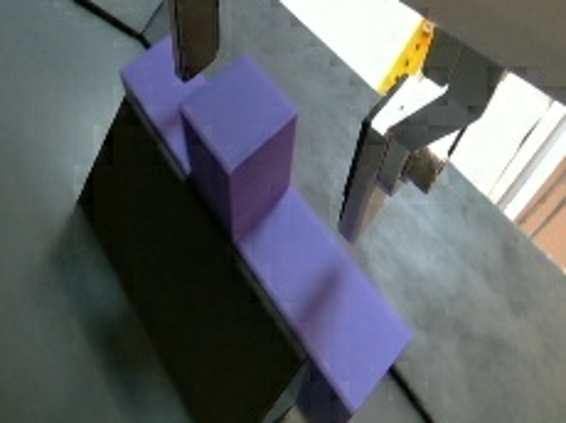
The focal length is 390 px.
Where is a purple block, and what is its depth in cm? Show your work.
Position in the image: (239, 126)
Edges: (195, 183), (290, 104)
Size in pixels = √((290 - 195)² + (183 - 104)²) = 124 px
Physical size ≈ 4.4 cm
Distance from the camera = focal length × physical size / size in pixels = 390 × 4.4 / 124 = 13.8 cm
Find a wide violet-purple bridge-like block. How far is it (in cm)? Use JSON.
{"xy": [237, 146], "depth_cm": 12.7}
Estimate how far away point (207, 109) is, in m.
0.13
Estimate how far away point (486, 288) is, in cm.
36.3
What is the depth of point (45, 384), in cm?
12.0
